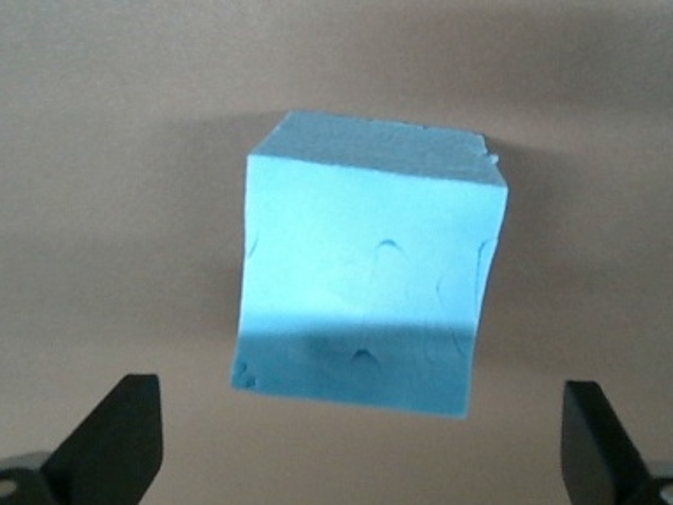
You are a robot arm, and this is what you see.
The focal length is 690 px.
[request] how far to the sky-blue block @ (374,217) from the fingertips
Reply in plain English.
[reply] Close to 2.0 inches.
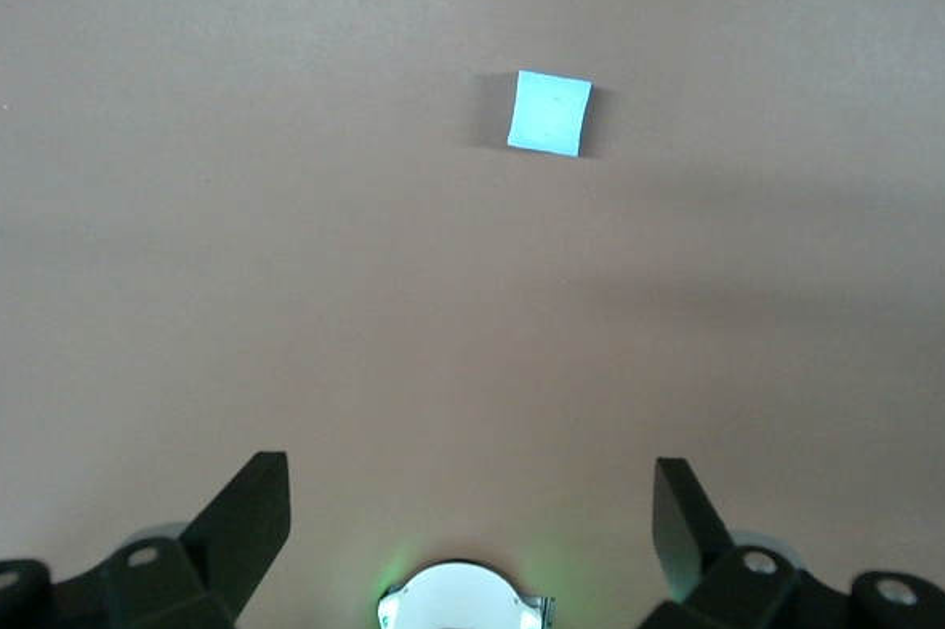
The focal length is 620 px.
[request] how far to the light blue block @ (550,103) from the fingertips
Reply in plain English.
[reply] Close to 15.6 inches.
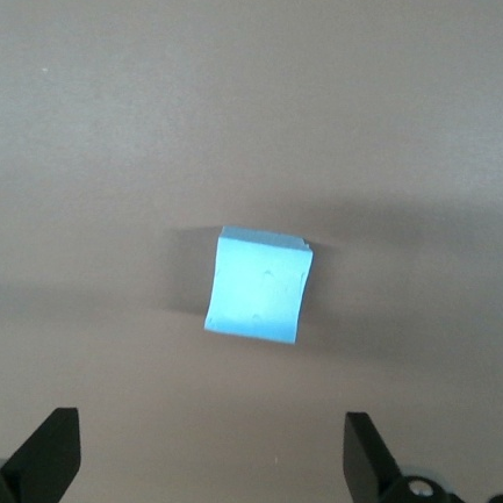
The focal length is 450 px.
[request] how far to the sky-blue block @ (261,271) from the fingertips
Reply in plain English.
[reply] Close to 5.4 inches.
